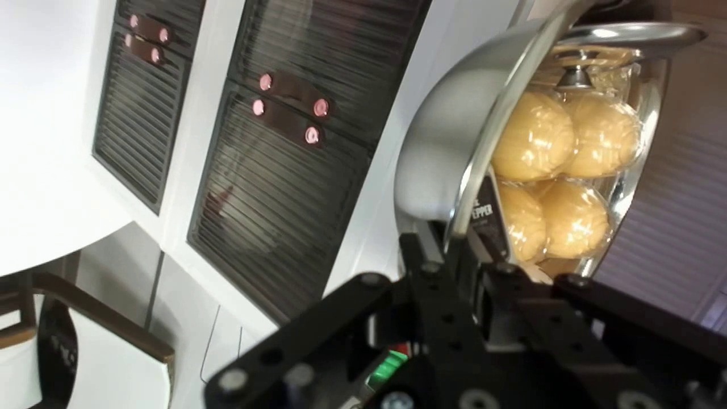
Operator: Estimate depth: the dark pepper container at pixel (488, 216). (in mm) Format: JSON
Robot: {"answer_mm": 178}
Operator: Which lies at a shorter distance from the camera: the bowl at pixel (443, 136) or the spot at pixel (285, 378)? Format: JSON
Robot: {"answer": "spot at pixel (285, 378)"}
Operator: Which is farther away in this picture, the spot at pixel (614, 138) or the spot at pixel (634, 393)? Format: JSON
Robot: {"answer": "spot at pixel (614, 138)"}
